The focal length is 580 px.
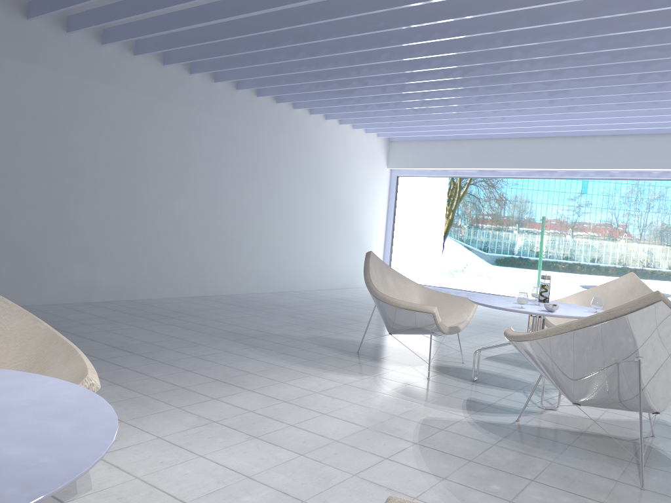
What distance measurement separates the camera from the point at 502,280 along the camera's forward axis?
10377 mm

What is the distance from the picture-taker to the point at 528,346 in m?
2.58

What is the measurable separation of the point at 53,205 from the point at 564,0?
446cm

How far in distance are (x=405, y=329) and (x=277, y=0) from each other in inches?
98.9

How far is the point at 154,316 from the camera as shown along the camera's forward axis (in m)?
5.14

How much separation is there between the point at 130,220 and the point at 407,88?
10.7 ft

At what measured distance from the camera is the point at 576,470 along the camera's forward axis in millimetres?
2347

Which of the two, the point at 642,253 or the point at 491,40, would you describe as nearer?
the point at 491,40

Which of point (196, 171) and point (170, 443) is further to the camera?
point (196, 171)

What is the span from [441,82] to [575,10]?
7.21 feet

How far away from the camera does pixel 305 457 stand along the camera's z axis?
2.25m

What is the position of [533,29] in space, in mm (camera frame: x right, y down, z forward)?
(1528, -1715, 4494)

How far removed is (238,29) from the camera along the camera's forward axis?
16.1ft

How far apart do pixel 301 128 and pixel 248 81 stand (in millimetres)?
1300

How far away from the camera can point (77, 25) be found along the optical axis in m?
5.11

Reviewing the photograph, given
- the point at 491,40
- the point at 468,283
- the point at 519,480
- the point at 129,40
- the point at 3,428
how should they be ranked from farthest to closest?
the point at 468,283, the point at 129,40, the point at 491,40, the point at 519,480, the point at 3,428

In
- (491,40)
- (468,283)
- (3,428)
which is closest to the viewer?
(3,428)

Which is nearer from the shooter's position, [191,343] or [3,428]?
[3,428]

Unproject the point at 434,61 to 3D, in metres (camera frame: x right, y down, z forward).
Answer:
(0.91, -1.76, 5.38)

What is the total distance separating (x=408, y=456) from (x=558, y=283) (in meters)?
8.23

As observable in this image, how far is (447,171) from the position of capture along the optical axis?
30.4ft

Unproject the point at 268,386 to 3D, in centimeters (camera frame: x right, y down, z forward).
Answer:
(-37, 74, 320)

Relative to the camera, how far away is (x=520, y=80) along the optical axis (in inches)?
221
